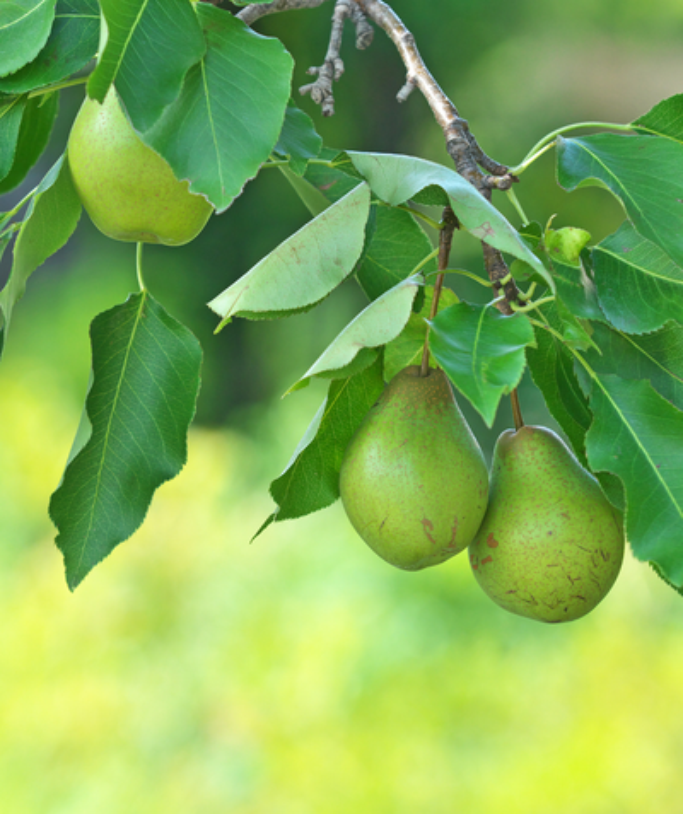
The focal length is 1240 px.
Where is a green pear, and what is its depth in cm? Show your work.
Pixel: (415, 473)
Endpoints: (415, 367), (415, 569)
Size in the image = 569 - 367 = 202 px
Physical size ≈ 7.9 cm
Depth = focal length × physical size / size in the image = 1240 × 7.9 / 202 = 48.5 cm
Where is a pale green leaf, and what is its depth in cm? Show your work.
Pixel: (301, 263)
Endpoints: (222, 323), (369, 207)
Size in the image = √((369 - 222)² + (323 - 207)²) = 187 px
Physical size ≈ 7.2 cm
Depth = focal length × physical size / size in the image = 1240 × 7.2 / 187 = 47.7 cm
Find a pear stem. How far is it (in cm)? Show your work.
Pixel: (439, 280)
Endpoints: (422, 374), (451, 209)
Size in the image = √((451 - 422)² + (374 - 209)²) = 168 px
Physical size ≈ 6.7 cm
Depth = focal length × physical size / size in the image = 1240 × 6.7 / 168 = 49.5 cm
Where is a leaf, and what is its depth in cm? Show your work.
Pixel: (125, 429)
Endpoints: (74, 586), (163, 309)
Size in the image = √((163 - 74)² + (586 - 309)²) = 291 px
Physical size ≈ 13.3 cm
Depth = focal length × physical size / size in the image = 1240 × 13.3 / 291 = 56.7 cm
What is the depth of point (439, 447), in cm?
49.3
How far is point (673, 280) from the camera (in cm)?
54.1
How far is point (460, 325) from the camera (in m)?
0.449
